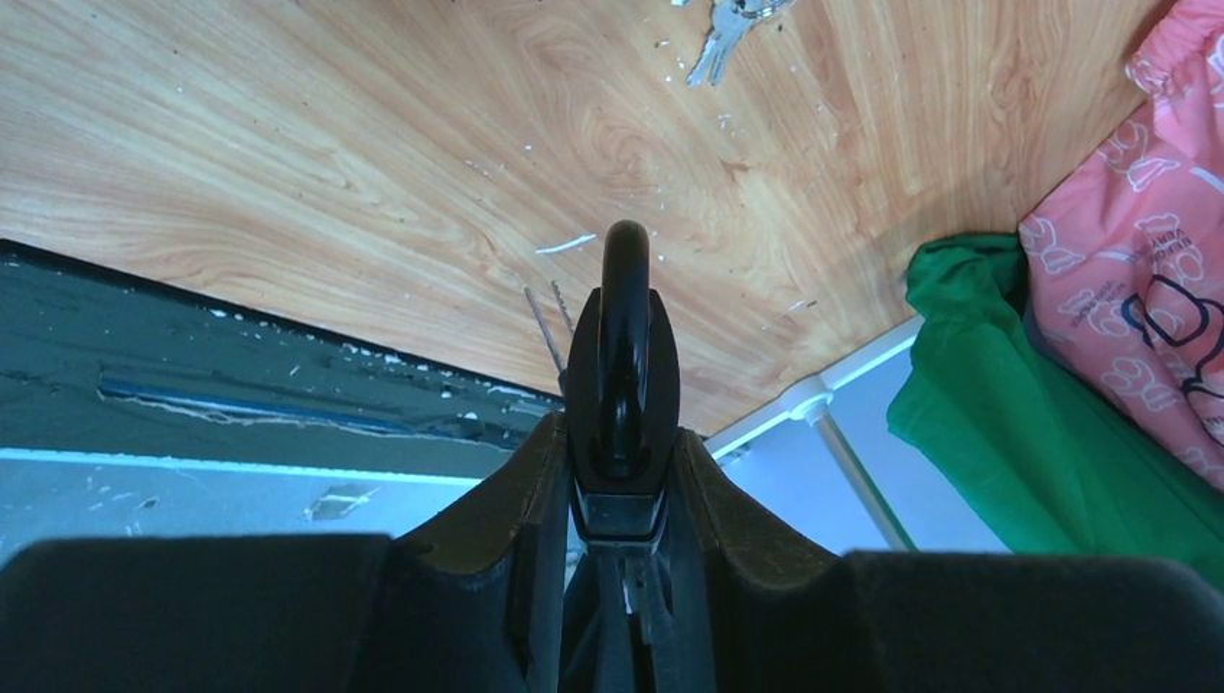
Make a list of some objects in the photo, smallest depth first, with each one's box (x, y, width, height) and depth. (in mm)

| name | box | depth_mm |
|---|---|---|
| green cloth | [888, 234, 336, 356] | 437 |
| pink patterned cloth | [1019, 0, 205, 491] | 560 |

